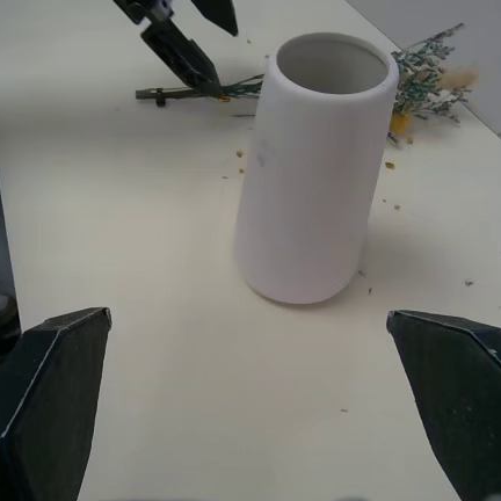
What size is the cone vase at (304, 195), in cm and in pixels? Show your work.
Physical size ≈ 15.1 cm
Endpoints: (280, 303), (342, 34)
Apparent size = √((342 − 280)² + (303 − 34)²) = 276 px
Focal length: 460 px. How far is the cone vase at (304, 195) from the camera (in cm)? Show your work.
Depth = focal length × physical size ÷ apparent size = 460 × 15.1 ÷ 276 = 25.2 cm
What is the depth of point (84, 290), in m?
0.299
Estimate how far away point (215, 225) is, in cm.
33.1
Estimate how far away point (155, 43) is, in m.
0.341
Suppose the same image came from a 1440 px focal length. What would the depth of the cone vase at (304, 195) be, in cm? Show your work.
Depth = focal length × physical size ÷ apparent size = 1440 × 15.1 ÷ 276 = 78.8 cm
